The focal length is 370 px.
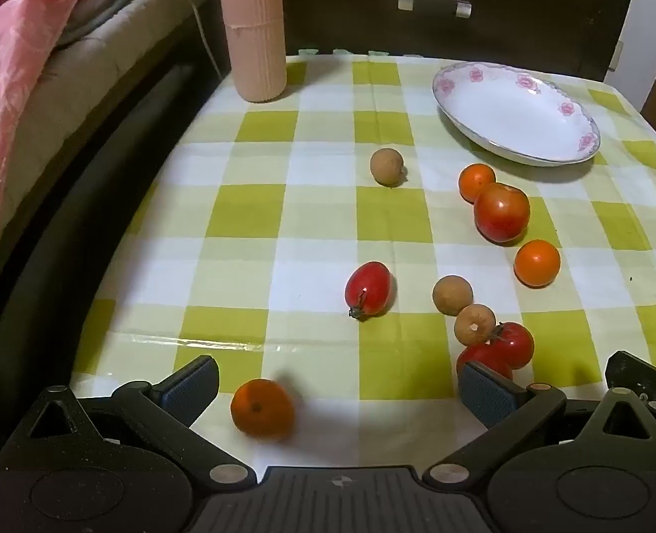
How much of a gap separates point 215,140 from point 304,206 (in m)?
0.126

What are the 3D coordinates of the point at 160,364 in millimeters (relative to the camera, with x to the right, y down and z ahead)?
(-103, 59, 208)

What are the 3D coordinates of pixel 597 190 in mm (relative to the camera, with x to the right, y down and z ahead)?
(264, -77, 293)

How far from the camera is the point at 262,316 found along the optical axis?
0.753 feet

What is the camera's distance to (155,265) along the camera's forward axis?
0.250 meters

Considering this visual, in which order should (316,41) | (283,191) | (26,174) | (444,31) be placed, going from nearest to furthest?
(26,174) → (283,191) → (444,31) → (316,41)

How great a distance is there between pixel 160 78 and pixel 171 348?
0.927 ft

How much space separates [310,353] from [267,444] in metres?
0.059

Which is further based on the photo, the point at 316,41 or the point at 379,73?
the point at 316,41

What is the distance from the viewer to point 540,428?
0.228 ft

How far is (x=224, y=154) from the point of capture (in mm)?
319

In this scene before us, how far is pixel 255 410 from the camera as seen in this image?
172mm

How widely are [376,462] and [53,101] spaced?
0.304 m

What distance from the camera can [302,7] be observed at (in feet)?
1.295

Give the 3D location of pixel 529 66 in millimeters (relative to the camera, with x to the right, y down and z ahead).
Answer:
(275, -280, 409)

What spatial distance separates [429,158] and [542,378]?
0.680 ft

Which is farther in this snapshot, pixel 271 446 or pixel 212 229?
pixel 212 229

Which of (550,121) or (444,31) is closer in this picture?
(550,121)

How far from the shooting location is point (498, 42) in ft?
1.292

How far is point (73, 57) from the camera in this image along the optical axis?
198mm

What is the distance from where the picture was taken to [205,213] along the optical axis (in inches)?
10.98

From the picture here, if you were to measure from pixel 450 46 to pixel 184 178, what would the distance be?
372mm

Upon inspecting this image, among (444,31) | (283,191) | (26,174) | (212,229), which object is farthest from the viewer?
(444,31)
